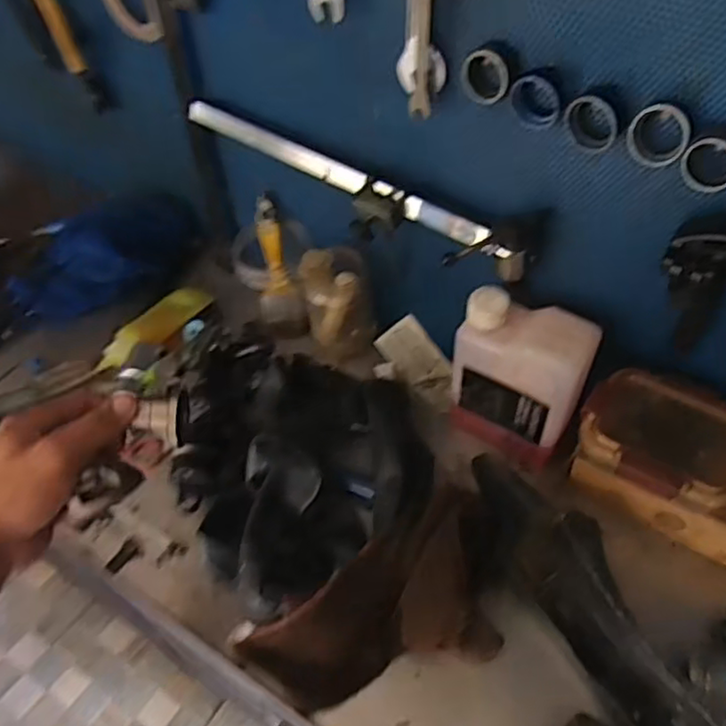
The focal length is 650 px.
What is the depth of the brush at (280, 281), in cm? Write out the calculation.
Opposite edges: (257, 200), (298, 337)
Physical size across the view ≈ 17.1 cm
Apparent size = √((298 − 257)² + (337 − 200)²) = 143 px
Depth = focal length × physical size ÷ apparent size = 650 × 17.1 ÷ 143 = 77.7 cm
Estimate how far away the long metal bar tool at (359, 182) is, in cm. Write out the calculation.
Opposite edges: (187, 108), (486, 241)
Physical size across the view ≈ 31.7 cm
Apparent size = √((486 − 187)² + (241 − 108)²) = 327 px
Depth = focal length × physical size ÷ apparent size = 650 × 31.7 ÷ 327 = 63.0 cm
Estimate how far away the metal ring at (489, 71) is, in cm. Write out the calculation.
Opposite edges: (487, 45), (487, 106)
Physical size across the view ≈ 4.7 cm
Apparent size = 106 − 45 = 61 px
Depth = focal length × physical size ÷ apparent size = 650 × 4.7 ÷ 61 = 50.1 cm
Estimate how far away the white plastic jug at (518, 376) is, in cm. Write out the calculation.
Opposite edges: (556, 307), (502, 454)
Physical size across the view ≈ 15.8 cm
Apparent size = √((556 − 502)² + (454 − 307)²) = 157 px
Depth = focal length × physical size ÷ apparent size = 650 × 15.8 ÷ 157 = 65.4 cm
